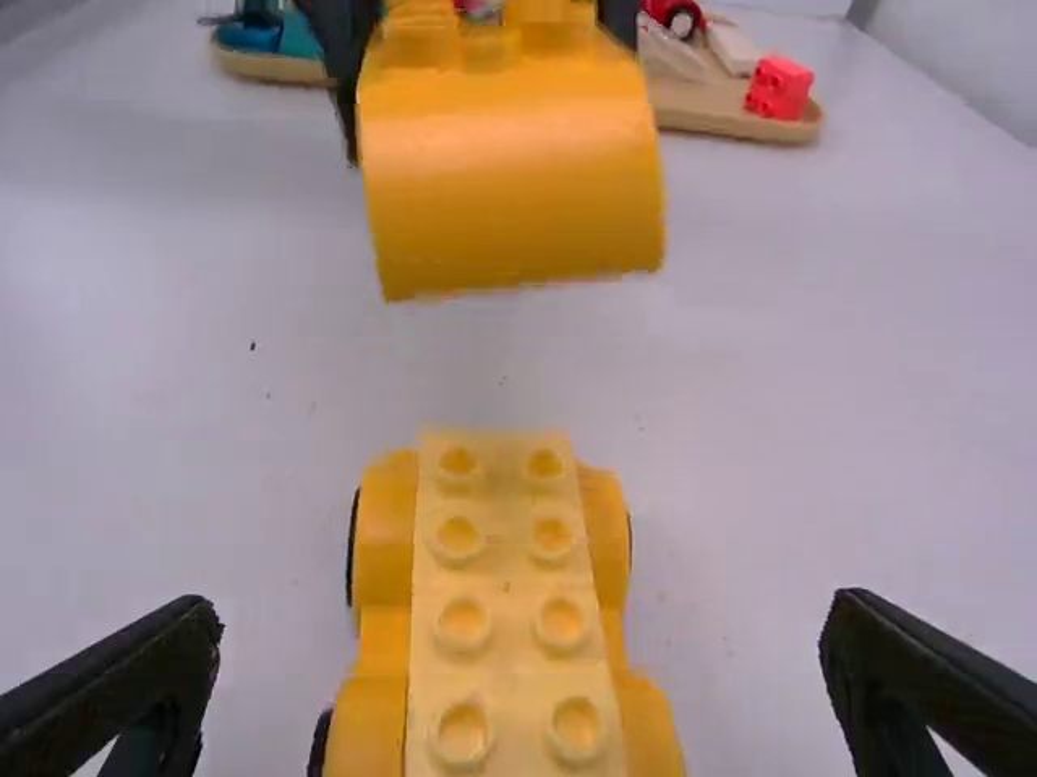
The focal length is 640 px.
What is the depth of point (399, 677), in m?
0.100
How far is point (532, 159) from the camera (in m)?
0.069
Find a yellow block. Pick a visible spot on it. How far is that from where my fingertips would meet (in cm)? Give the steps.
Where the fingertips would meet: pixel (525, 628), depth ≈ 9.5 cm
Yellow block: pixel (509, 146), depth ≈ 6.9 cm
Ahead = object depth - fingertip depth = 6.9 - 9.5 = -2.6 cm
Right of the fingertips ≈ -0.2 cm
Down from the fingertips ≈ -6.2 cm
Distance = √(ahead² + right² + down²) = √((-2.6)² + (-0.2)² + (-6.2)²) = 6.7 cm
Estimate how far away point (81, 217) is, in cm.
24.5
